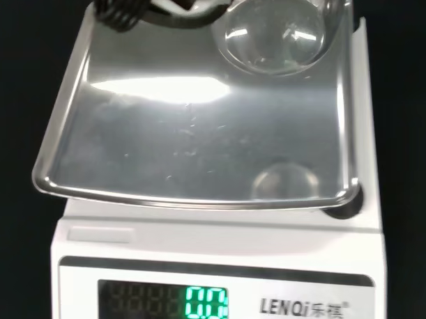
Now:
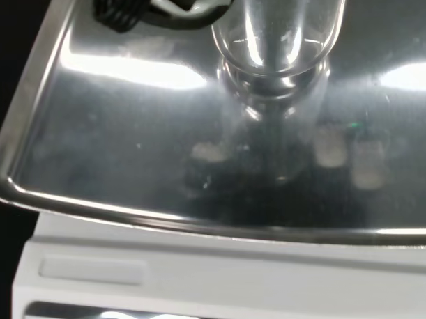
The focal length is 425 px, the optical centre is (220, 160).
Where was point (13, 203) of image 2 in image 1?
[49, 193]
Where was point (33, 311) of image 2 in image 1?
[65, 262]
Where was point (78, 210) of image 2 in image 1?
[89, 196]
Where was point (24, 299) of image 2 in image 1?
[59, 255]
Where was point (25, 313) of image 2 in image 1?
[59, 264]
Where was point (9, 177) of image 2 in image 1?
[47, 177]
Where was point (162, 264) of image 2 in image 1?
[144, 229]
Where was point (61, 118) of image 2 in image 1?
[78, 138]
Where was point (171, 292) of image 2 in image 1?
[150, 247]
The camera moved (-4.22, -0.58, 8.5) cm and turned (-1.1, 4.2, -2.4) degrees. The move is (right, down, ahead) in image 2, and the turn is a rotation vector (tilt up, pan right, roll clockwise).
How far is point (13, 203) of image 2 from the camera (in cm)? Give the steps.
Same point in image 1: (49, 193)
Lens distortion: small
With the camera's turn undone = (49, 193) rotated by (1.1, -4.2, 2.4) degrees = (11, 178)
Disparity in y = 178 - 203 = -25 px
Pixels from centre = 178 - 160 = 18 px
Depth = (focal length × move down - pixels from centre × move ahead) / disparity = (425 × (-0.58) - 18 × 8.5) / (-25) = (-246.5 - 153) / (-25) = -399.5 / (-25) = 16.0 cm
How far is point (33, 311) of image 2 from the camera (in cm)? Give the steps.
Same point in image 1: (65, 262)
Lens distortion: small
With the camera's turn undone = (65, 262) rotated by (1.1, -4.2, 2.4) degrees = (25, 249)
Disparity in y = 249 - 311 = -62 px
Pixels from centre = 249 - 160 = 89 px
Depth = (focal length × move down - pixels from centre × move ahead) / disparity = (425 × (-0.58) - 89 × 8.5) / (-62) = (-246.5 - 756.5) / (-62) = -1003 / (-62) = 16.2 cm
